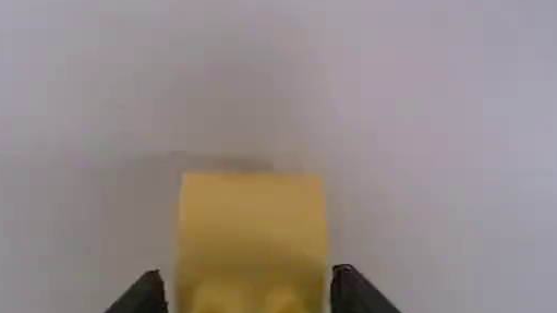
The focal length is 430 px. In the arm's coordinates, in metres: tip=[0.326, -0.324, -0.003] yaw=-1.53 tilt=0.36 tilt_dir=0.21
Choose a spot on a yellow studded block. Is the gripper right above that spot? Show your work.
Yellow studded block: at (252, 237)
Where the gripper would land: (250, 291)
Offset right in the picture ≈ 0.002 m
Offset up in the picture ≈ 0.017 m
Picture right, in the arm's axes = (cos(yaw), sin(yaw)) = (cos(-1.53), sin(-1.53)) = (0.041, -0.999)
Picture up, in the arm's axes = (-sin(yaw), cos(yaw)) = (0.999, 0.041)
Move = offset right · picture right + offset up · picture up = 0.002 · (0.041, -0.999) + 0.017 · (0.999, 0.041) = (0.017, -0.001) m
Goal = tip + move = (0.326, -0.324) + (0.017, -0.001) = (0.343, -0.325) m
Length of the move = √(0.017² + (-0.001)²) = 0.017 m
Lined up (within 0.02 m)? 0.017 < 0.02, so yes
